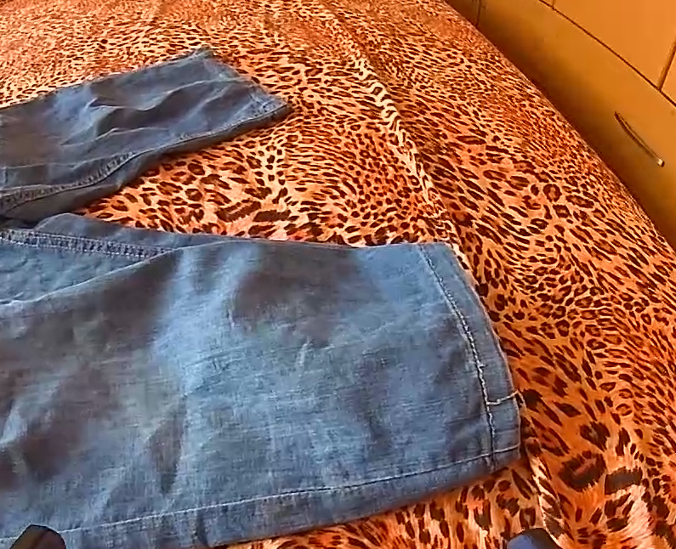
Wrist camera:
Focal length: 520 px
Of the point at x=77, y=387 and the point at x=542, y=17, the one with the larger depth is the point at x=542, y=17.
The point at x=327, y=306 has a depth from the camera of 28 cm.
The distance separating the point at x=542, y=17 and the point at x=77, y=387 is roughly 121 cm.
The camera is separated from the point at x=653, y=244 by 44 cm.
